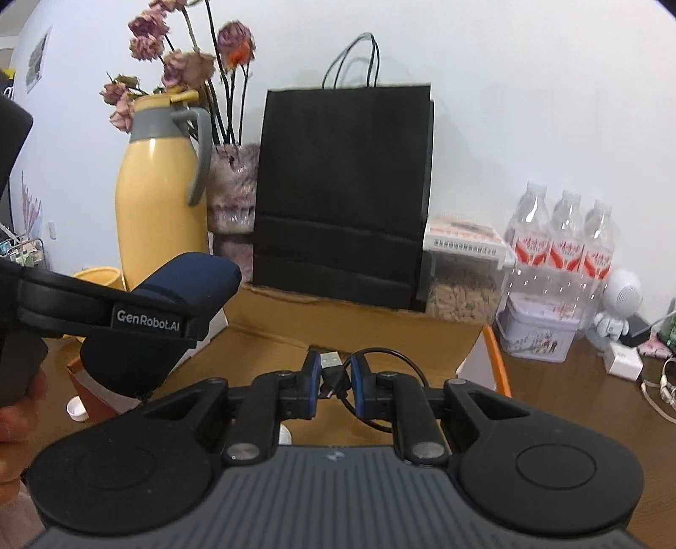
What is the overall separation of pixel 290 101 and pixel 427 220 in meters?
0.260

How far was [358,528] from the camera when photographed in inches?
1.43

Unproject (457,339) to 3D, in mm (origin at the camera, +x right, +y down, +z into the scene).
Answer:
(127, 60, 311)

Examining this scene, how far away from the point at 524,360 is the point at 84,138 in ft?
4.390

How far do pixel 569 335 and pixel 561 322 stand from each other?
0.027 m

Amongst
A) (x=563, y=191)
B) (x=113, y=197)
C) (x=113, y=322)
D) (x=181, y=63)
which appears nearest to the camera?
(x=113, y=322)

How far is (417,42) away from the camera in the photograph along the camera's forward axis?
15.32 inches

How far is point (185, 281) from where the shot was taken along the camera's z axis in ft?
0.667

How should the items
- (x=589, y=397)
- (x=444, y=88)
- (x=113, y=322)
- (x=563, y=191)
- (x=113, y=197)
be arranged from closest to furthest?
(x=113, y=322), (x=589, y=397), (x=563, y=191), (x=444, y=88), (x=113, y=197)

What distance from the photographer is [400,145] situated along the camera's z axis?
35.9 centimetres

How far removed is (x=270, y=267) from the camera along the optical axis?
0.490 metres

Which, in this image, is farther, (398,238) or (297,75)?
(297,75)

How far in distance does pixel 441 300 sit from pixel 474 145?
0.249 m

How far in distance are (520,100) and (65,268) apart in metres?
1.692

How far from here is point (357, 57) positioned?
1.414 feet

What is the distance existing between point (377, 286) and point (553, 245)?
27.4cm

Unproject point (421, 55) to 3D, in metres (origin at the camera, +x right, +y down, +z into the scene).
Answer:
(0.135, -0.366, 0.397)

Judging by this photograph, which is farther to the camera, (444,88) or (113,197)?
(113,197)

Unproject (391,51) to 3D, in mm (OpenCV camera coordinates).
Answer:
(89, -378, 409)

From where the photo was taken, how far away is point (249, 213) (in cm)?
48.4

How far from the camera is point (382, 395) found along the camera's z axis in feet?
0.303

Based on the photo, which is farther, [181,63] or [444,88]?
[444,88]

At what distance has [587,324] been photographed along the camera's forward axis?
0.405 metres
